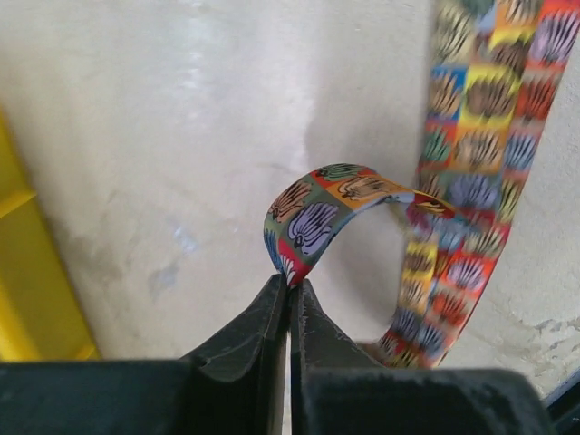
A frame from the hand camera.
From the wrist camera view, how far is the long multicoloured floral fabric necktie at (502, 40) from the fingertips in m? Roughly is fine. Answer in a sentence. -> I estimate 0.12 meters.
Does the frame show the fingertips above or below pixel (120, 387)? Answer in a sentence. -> In the frame, the fingertips are above pixel (120, 387).
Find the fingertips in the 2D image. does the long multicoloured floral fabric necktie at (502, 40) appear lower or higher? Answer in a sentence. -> In the 2D image, the long multicoloured floral fabric necktie at (502, 40) appears higher than the fingertips.
